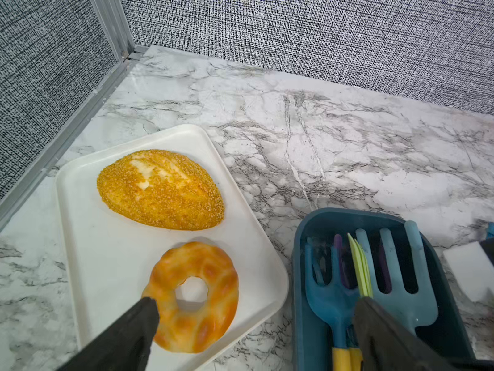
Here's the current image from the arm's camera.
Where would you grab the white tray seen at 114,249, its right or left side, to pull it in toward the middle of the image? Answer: right
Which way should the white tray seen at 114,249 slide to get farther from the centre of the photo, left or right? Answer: left
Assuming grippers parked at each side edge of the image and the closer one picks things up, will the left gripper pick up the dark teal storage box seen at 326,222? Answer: no
